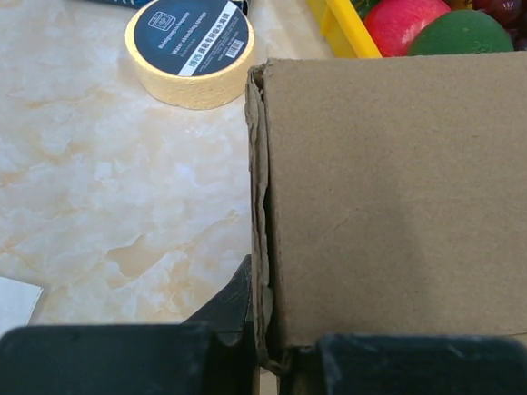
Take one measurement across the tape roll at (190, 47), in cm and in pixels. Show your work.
Actual span ≈ 9.9 cm
Edges: (130, 54), (253, 54)
Apparent span = 253 − 130 = 123 px
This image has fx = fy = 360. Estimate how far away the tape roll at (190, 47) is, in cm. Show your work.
Distance from the camera = focal length × actual span ÷ apparent span = 360 × 9.9 ÷ 123 = 29.0 cm
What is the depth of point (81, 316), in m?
0.245
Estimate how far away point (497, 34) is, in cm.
21.6
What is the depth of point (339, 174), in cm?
7.7
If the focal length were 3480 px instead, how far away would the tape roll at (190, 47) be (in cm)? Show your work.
Distance from the camera = focal length × actual span ÷ apparent span = 3480 × 9.9 ÷ 123 = 280.1 cm
